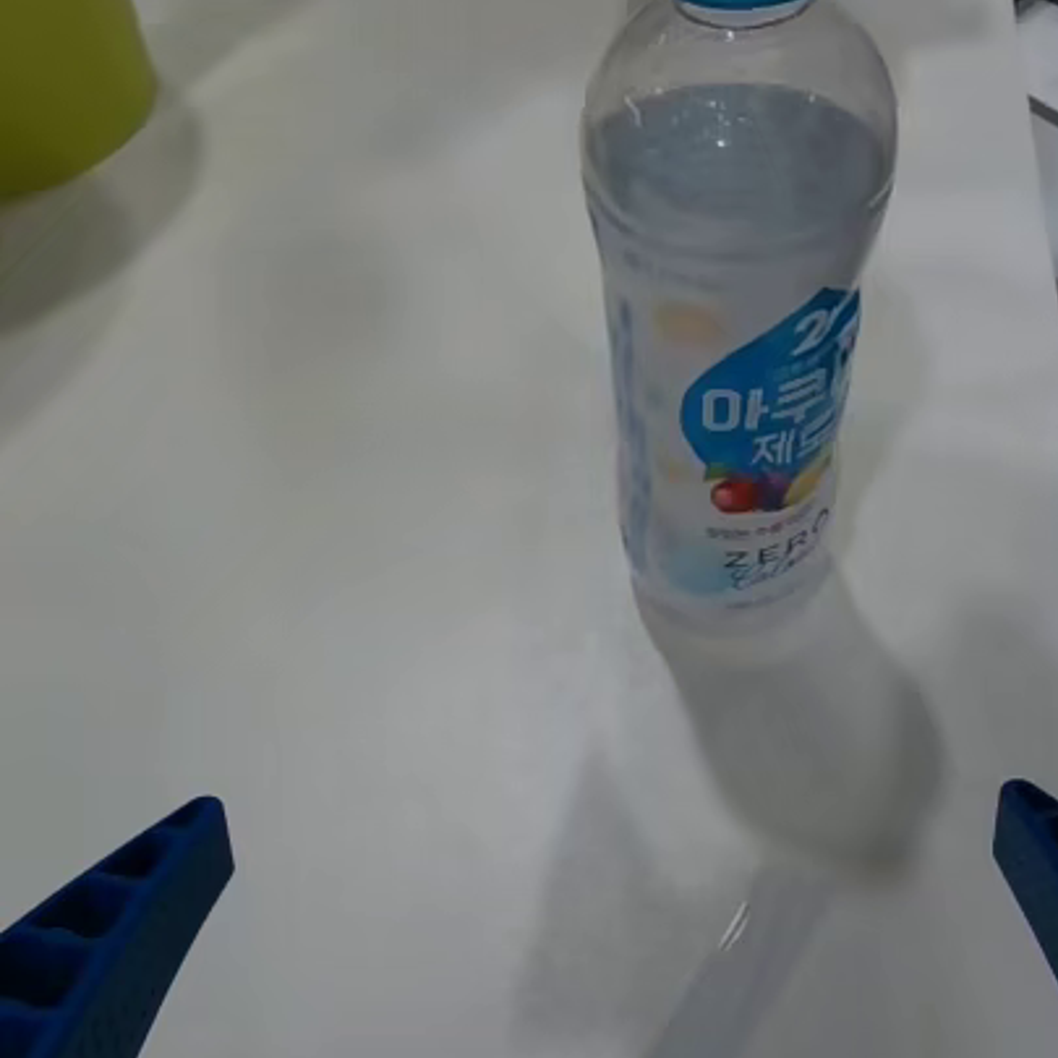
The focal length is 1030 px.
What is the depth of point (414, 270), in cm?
42.9
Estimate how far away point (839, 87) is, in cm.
18.5
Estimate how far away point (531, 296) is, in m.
0.41
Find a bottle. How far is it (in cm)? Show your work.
Location: (737, 168)
Endpoints: (589, 206), (884, 206)
Size in pixels = 884 - 589 = 295 px
Real size ~ 5.8 cm
Depth = focal length * real size / size in pixels = 1030 * 5.8 / 295 = 20.3 cm
